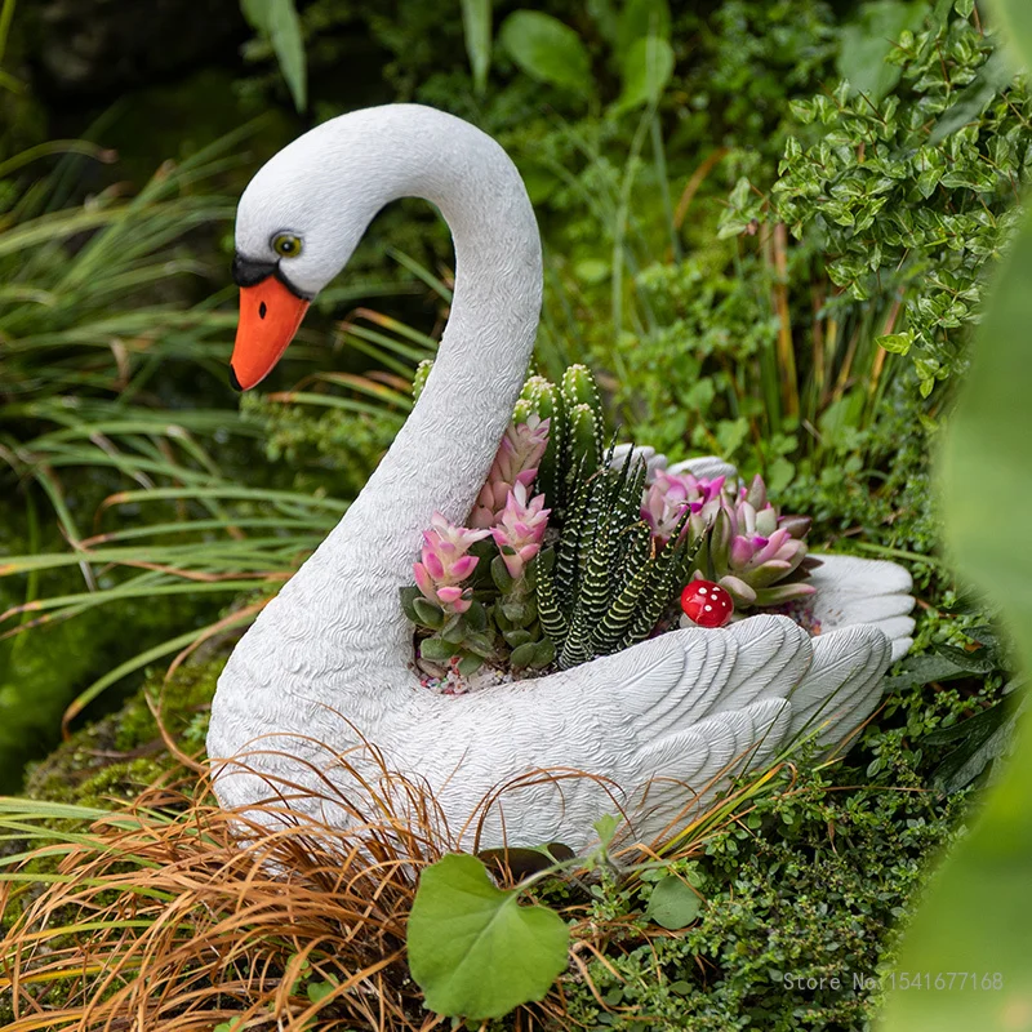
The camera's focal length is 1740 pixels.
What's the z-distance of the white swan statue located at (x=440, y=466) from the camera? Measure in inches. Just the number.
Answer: 35.6
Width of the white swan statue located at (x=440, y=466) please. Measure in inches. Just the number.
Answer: 13.7
